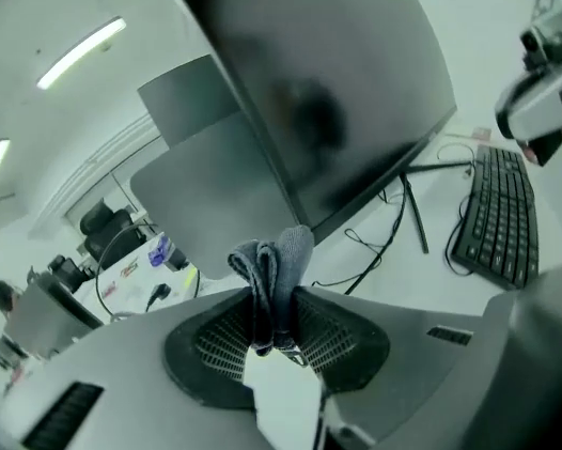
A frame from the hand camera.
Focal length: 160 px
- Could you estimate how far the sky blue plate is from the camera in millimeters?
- Sky blue plate not visible.
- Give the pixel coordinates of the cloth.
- x=274, y=264
